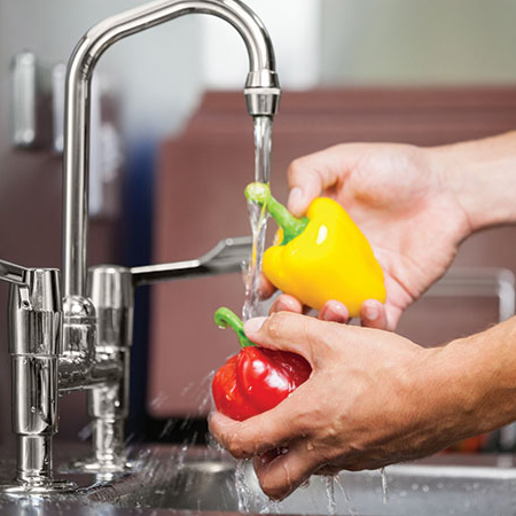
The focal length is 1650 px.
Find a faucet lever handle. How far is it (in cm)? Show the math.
Location: (198, 266)
Opposite edges: (133, 280), (250, 249)
Apparent span = √((250 - 133)² + (280 - 249)²) = 121 px
Actual span ≈ 9.0 cm
Distance = focal length · actual span / apparent span = 1650 · 9.0 / 121 = 122.7 cm
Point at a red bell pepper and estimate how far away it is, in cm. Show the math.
Location: (255, 375)
Opposite edges: (215, 312), (279, 403)
Apparent span = √((279 - 215)² + (403 - 312)²) = 111 px
Actual span ≈ 7.4 cm
Distance = focal length · actual span / apparent span = 1650 · 7.4 / 111 = 110.0 cm
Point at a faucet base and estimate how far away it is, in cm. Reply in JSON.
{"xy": [28, 486], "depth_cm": 108.0}
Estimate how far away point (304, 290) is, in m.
1.209
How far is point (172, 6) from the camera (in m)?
1.138
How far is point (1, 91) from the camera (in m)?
1.487
